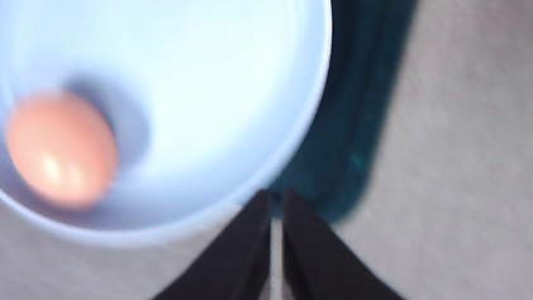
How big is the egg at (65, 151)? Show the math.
Actual span ≈ 5.7 cm
Edges: (30, 95), (97, 202)
Span in the image = √((97 - 30)² + (202 - 95)²) = 126 px
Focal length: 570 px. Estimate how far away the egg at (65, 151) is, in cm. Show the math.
Depth = focal length · actual span / span in the image = 570 · 5.7 / 126 = 25.8 cm
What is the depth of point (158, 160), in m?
0.284
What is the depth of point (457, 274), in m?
0.265
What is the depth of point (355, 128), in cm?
27.1
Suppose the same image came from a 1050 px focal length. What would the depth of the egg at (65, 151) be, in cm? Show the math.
Depth = focal length · actual span / span in the image = 1050 · 5.7 / 126 = 47.5 cm
